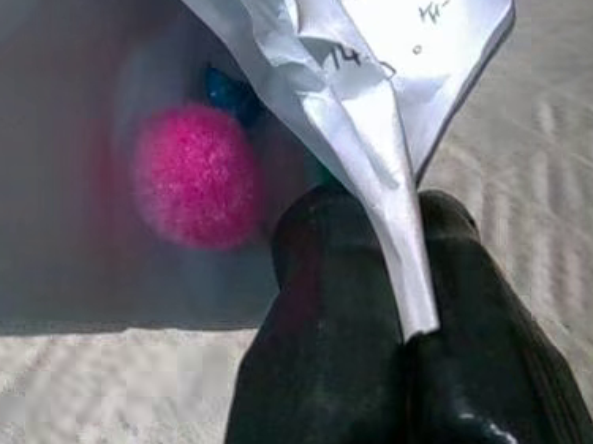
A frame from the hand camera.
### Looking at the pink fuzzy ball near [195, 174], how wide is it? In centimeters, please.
about 2.0cm

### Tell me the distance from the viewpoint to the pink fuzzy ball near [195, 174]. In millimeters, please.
about 97mm

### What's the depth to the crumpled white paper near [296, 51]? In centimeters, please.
about 8.5cm

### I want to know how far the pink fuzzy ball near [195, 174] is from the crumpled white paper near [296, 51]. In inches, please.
about 1.0in

